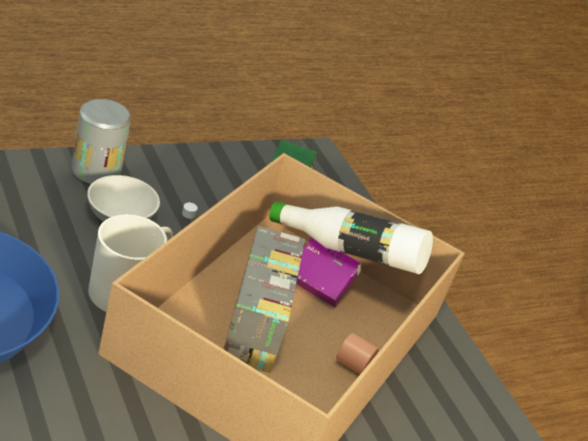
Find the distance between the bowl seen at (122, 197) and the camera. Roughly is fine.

154 cm.

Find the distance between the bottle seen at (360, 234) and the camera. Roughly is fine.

142 cm.

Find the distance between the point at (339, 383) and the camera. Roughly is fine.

136 cm.

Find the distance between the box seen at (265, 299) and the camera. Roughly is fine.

130 cm.

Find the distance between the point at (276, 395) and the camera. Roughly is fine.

117 cm.

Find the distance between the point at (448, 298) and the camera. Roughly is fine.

309 cm.

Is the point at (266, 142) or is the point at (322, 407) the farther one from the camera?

The point at (266, 142).

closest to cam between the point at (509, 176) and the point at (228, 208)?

The point at (228, 208).

